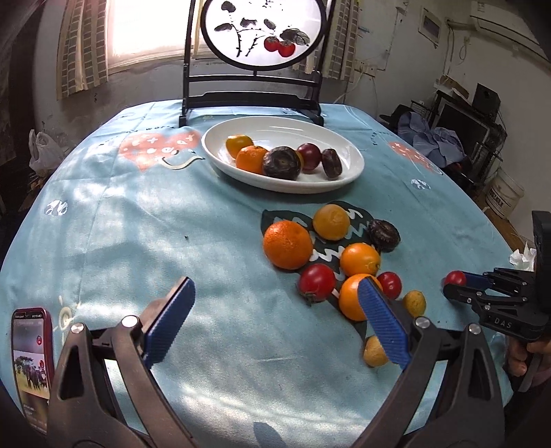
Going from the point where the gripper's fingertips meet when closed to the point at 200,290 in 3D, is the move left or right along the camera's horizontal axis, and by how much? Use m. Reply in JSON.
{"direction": "left", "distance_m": 0.062}

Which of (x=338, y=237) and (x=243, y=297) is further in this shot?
(x=338, y=237)

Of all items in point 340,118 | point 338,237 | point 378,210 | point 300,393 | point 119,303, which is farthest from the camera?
point 340,118

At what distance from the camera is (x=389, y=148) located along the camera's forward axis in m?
0.45

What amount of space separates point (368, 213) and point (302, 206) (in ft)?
0.30

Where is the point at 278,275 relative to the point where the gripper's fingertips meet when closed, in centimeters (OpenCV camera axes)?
(0.3, 1.5, 5.2)

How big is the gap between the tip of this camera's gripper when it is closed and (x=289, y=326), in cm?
5.2

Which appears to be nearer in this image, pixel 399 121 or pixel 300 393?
pixel 300 393

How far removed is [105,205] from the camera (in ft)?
0.66

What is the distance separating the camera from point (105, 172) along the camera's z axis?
0.24 meters

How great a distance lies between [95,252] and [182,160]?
18.7 cm

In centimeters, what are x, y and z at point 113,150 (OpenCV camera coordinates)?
(-28.3, -12.0, 27.6)

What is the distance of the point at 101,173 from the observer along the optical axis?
23.9cm

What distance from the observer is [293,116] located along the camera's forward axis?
533 millimetres

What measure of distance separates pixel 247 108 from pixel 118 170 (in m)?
0.41

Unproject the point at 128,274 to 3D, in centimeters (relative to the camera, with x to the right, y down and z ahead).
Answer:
(-13.3, 5.1, 15.3)

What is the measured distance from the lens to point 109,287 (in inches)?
5.45

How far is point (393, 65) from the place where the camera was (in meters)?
0.99

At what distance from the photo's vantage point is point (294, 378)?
11.7 centimetres

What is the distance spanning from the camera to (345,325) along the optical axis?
0.15 metres

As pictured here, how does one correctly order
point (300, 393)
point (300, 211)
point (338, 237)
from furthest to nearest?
point (300, 211)
point (338, 237)
point (300, 393)

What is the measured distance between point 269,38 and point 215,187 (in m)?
0.42

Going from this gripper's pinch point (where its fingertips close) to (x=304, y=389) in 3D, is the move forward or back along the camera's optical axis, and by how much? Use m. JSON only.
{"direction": "back", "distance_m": 0.019}

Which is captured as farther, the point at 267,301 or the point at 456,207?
the point at 456,207

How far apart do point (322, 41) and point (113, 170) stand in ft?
1.83

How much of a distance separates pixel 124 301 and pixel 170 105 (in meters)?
0.60

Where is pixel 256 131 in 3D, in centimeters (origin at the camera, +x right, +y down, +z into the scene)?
(-3.8, -17.1, 38.7)
